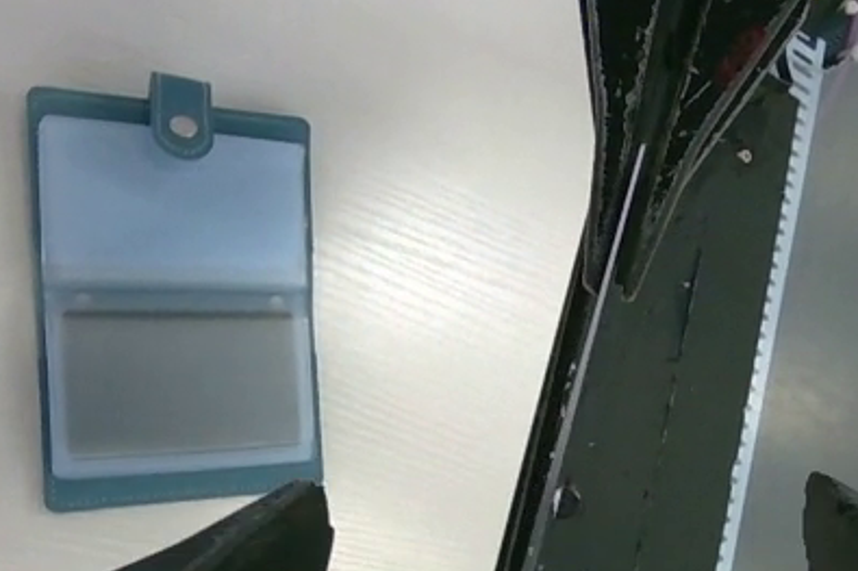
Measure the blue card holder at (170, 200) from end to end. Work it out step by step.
True size ≈ 16.2 cm
Edges: (167, 76), (184, 497)
Size in pixels = √((184 - 167)² + (497 - 76)²) = 421 px
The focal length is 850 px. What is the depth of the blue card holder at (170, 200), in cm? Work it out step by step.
Depth = focal length × true size / size in pixels = 850 × 16.2 / 421 = 32.7 cm
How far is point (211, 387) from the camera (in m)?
0.337
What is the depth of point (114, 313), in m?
0.321
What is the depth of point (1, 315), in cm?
30.9
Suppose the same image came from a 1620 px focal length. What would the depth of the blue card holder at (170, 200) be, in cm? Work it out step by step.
Depth = focal length × true size / size in pixels = 1620 × 16.2 / 421 = 62.3 cm
